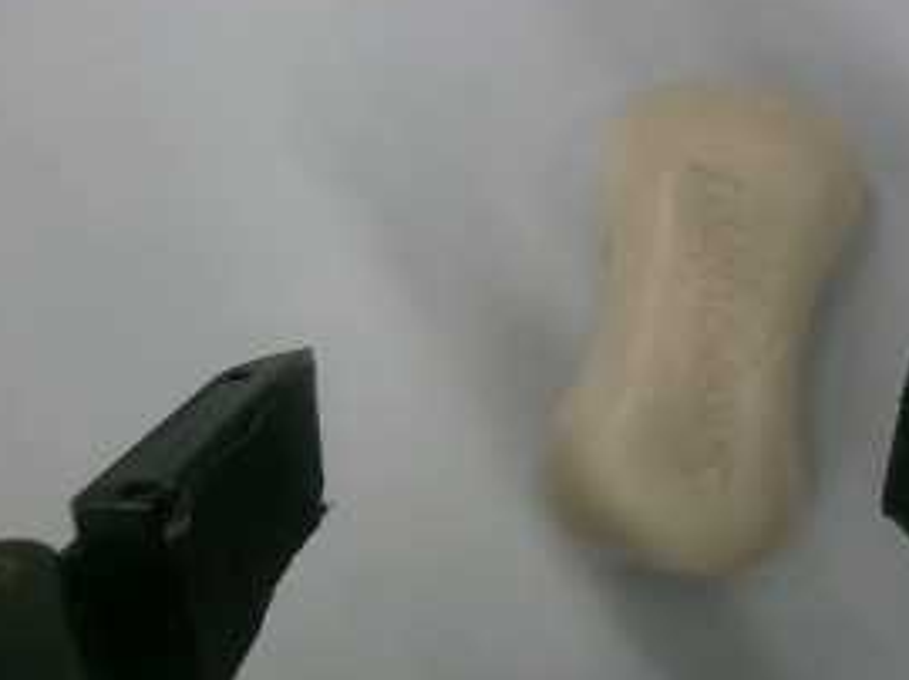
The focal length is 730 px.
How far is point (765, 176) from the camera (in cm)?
13.3
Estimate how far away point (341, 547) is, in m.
0.167
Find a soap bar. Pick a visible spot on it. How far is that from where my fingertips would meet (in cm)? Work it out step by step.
Where the fingertips would meet: at (588, 402), depth ≈ 11.2 cm
Soap bar: at (701, 398), depth ≈ 13.2 cm
Forward = object depth − fingertip depth = 13.2 − 11.2 = 2.0 cm
Right of the fingertips ≈ 2.2 cm
Down from the fingertips ≈ 0.1 cm
Straight-line distance = √(forward² + right² + down²) = √(2.0² + 2.2² + 0.1²) = 3.0 cm
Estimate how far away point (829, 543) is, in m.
0.162
